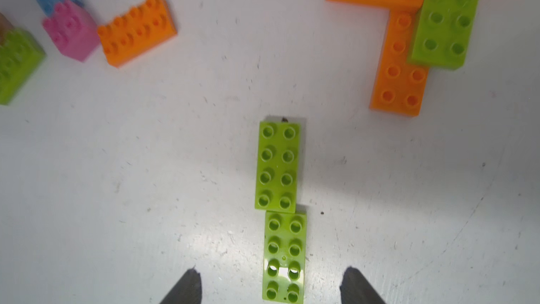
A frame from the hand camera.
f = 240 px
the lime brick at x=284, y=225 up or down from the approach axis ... down
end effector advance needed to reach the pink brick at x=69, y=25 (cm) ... 15.3
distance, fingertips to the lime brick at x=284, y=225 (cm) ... 8.6
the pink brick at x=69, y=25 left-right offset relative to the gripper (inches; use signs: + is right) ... -6.1
